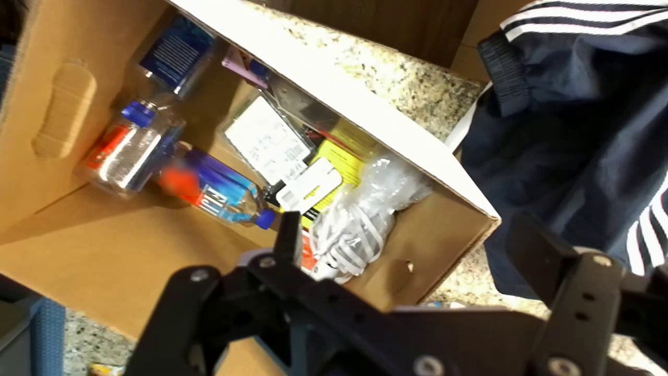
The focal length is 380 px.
Query: For this image, determine the depth of the black jersey at pixel column 574, row 131.
Result: ~43.3 centimetres
Query: Can you see whether point column 646, row 101 or point column 151, row 361 is farther from the camera?
Result: point column 646, row 101
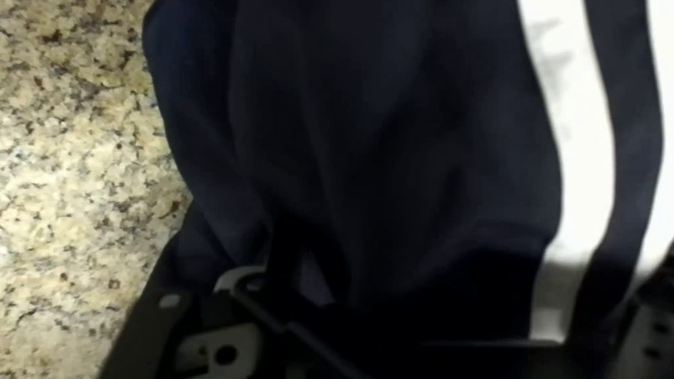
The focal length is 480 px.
Query: For this image, determine the depth of the counter at pixel column 37, row 184.
Result: ~27.3 centimetres
Query: Can you see whether point column 121, row 2 or the black jersey at pixel column 380, row 118 is farther from the camera?
Result: point column 121, row 2
